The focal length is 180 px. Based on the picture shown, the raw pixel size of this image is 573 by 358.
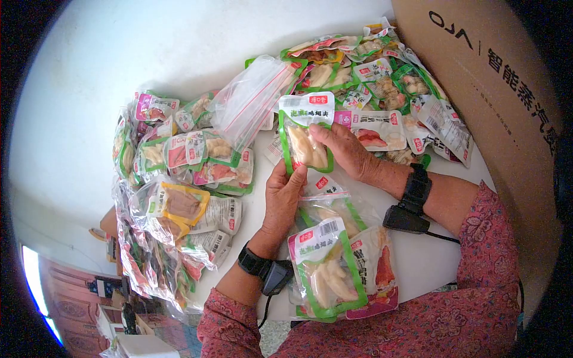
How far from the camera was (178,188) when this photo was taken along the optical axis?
0.338 metres

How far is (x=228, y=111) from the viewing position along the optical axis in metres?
0.368

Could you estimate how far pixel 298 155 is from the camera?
28.2cm

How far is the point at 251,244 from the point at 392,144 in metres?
0.292

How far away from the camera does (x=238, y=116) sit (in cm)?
36.1

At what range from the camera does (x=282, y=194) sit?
27.4 cm

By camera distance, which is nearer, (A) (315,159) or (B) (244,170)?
(A) (315,159)

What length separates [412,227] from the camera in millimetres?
218

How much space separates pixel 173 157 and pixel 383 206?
0.429m

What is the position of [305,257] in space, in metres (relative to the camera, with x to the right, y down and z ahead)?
(0.023, 0.111, 0.243)

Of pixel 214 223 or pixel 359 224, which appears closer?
pixel 359 224

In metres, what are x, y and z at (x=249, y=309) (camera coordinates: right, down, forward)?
(-0.070, 0.231, 0.261)

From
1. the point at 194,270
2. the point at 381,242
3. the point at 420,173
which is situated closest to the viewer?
the point at 420,173

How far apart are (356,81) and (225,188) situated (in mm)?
351

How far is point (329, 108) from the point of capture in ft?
0.799

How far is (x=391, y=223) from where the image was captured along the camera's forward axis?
0.770ft

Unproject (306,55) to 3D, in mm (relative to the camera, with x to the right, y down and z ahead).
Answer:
(40, -288, 355)

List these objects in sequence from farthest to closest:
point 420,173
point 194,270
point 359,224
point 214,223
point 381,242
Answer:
point 194,270 → point 214,223 → point 359,224 → point 381,242 → point 420,173

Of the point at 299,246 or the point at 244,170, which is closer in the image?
the point at 299,246

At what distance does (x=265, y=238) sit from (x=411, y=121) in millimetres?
328

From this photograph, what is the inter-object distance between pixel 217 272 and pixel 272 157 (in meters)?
0.290

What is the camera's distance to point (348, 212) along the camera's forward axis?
273 mm

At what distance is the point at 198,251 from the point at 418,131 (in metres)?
0.485
